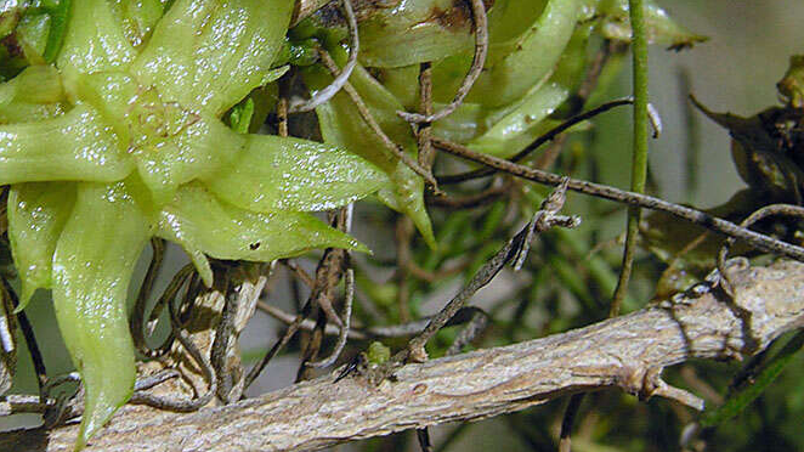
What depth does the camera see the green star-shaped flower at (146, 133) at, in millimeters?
83 mm
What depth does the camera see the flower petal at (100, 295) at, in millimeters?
82 mm
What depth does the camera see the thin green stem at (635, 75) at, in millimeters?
89 mm
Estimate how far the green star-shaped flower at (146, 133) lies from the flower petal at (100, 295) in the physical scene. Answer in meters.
0.009 m
